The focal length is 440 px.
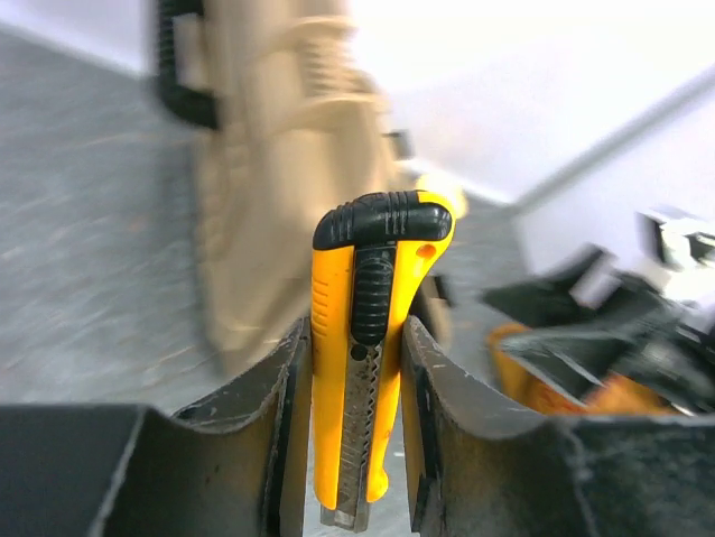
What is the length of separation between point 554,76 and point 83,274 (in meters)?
0.817

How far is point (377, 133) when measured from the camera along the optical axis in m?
0.201

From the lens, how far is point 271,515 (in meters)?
0.073

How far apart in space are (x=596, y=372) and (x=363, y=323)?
27.7 centimetres

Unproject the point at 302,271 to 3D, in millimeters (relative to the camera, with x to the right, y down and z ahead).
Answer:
(-29, 2, 234)

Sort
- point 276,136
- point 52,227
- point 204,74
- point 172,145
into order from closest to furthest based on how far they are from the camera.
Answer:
1. point 276,136
2. point 204,74
3. point 52,227
4. point 172,145

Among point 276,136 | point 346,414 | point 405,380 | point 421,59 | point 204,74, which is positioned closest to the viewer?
point 405,380

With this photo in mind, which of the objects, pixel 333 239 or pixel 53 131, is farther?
pixel 53 131

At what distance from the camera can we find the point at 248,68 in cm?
23.7

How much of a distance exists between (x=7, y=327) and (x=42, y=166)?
20.4cm

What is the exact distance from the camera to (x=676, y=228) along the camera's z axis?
0.337 metres

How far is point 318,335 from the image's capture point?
0.135 meters

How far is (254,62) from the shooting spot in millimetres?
235

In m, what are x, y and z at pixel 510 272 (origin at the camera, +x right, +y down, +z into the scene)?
(0.343, 0.010, 0.978)

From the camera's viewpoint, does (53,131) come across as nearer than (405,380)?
No

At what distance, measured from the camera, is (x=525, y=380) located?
0.762m

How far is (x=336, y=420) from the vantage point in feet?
0.482

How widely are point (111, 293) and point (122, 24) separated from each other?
1.303 ft

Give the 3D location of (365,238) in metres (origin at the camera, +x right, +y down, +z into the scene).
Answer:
(0.002, -0.008, 0.120)

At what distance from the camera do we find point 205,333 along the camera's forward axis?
54.8 cm

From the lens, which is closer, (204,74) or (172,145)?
(204,74)

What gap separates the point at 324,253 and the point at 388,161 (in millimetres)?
91

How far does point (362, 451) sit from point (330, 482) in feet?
0.072
